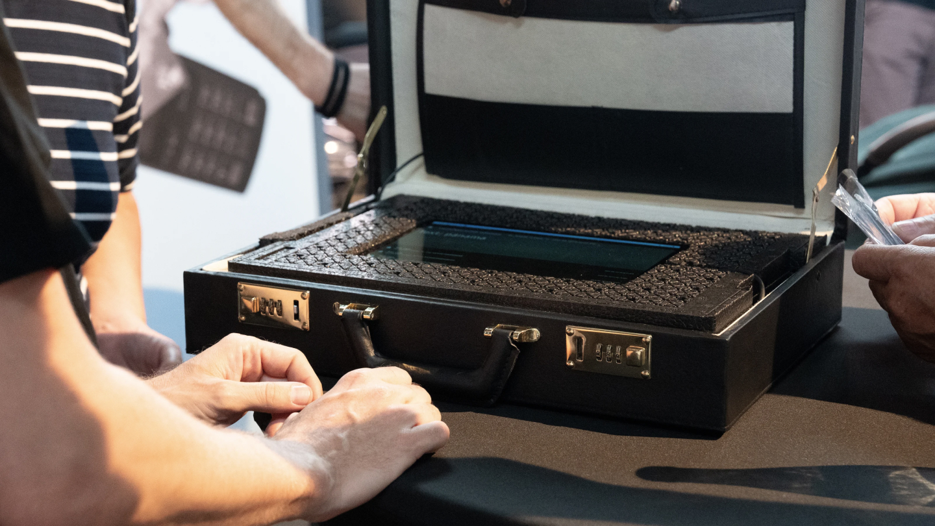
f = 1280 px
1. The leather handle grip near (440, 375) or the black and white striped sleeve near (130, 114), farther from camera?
The black and white striped sleeve is the farther one.
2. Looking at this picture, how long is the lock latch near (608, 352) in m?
Approximately 0.064 meters.
